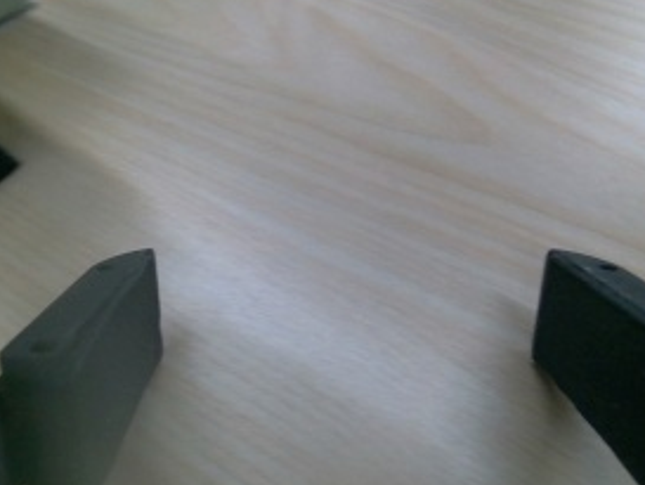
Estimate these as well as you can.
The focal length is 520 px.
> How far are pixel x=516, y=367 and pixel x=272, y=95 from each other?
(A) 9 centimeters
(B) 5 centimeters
(A)
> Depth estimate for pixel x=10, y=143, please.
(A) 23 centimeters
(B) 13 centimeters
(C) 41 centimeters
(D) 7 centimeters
(B)
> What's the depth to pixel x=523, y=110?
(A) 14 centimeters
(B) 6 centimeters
(A)
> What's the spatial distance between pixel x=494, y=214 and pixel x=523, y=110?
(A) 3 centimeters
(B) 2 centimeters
(A)
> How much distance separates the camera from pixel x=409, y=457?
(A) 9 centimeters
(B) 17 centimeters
(A)
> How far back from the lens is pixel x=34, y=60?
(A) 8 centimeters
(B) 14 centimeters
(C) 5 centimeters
(B)
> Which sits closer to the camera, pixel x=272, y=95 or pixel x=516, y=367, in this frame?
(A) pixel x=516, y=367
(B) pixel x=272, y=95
(A)
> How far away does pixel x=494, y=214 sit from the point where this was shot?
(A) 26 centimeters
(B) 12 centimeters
(B)
